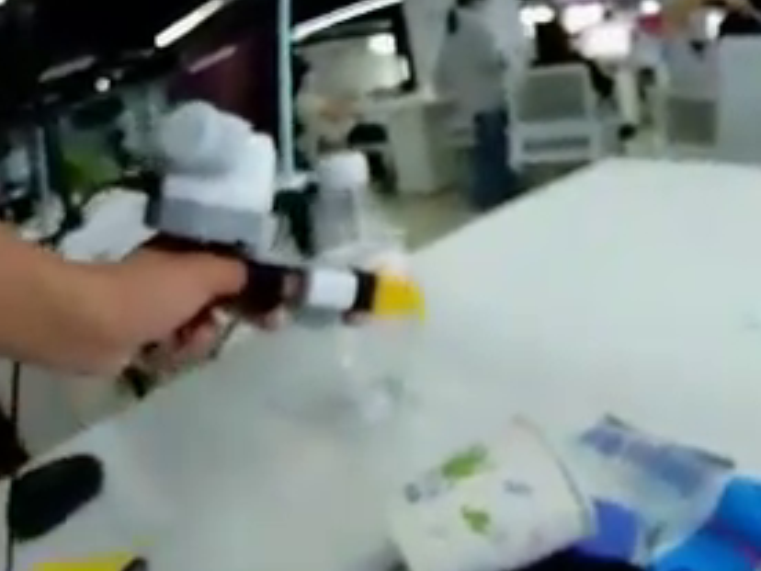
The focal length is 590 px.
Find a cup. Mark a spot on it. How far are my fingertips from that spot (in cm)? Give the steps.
Where the fingertips would meet: at (495, 552), depth: about 12.8 cm
Cup: at (486, 503), depth: about 24.0 cm
Ahead = object depth - fingertip depth = 24.0 - 12.8 = 11.2 cm
Right of the fingertips: about 0.6 cm
Down from the fingertips: about 2.5 cm
Distance = sqrt(ahead^2 + right^2 + down^2) = sqrt(11.2^2 + 0.6^2 + 2.5^2) = 11.5 cm
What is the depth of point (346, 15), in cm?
516.1
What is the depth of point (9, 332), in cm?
21.9
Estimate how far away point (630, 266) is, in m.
0.614
